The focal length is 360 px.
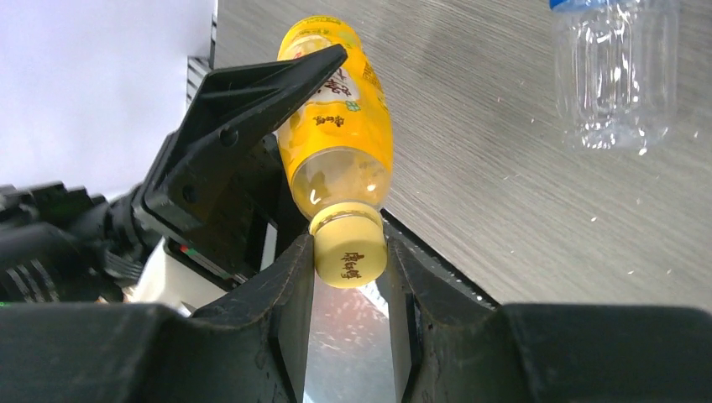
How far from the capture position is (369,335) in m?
0.528

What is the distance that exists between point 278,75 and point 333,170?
7.2 centimetres

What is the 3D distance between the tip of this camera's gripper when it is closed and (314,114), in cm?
7.0

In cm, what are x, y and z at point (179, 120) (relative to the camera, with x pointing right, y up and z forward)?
(-36.0, 16.5, 72.7)

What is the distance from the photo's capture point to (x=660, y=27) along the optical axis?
211 mm

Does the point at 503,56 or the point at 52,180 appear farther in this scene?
the point at 52,180

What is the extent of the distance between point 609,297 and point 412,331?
30.1 cm

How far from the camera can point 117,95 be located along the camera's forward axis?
611 mm

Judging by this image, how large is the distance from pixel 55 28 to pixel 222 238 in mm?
549

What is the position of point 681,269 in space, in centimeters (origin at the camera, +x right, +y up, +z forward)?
(23.8, -4.9, 26.5)

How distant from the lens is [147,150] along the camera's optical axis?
0.713m

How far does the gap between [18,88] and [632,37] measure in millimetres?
713

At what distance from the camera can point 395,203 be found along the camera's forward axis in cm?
43.1

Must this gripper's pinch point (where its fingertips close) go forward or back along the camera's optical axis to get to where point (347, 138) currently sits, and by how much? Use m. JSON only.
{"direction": "forward", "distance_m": 0.021}

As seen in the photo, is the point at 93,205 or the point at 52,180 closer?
the point at 93,205

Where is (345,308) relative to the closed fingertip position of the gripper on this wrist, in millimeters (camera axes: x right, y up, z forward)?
(-16, -143, 400)

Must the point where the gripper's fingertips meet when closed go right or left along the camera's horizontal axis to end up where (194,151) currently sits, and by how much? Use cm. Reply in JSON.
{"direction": "left", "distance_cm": 6.7}

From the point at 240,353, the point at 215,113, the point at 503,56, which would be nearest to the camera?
the point at 240,353

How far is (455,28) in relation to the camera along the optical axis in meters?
0.327

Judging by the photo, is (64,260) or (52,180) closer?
(64,260)

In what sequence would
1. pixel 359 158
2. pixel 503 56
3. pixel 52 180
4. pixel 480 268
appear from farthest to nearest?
pixel 52 180
pixel 480 268
pixel 503 56
pixel 359 158

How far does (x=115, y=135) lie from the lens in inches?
25.49

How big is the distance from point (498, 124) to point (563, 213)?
0.313ft

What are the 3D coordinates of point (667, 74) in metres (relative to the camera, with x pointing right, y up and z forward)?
(0.196, 0.081, 0.227)

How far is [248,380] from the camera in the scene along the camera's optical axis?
0.063 m

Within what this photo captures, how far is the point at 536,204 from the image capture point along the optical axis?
0.322m

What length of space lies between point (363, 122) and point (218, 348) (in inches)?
5.67
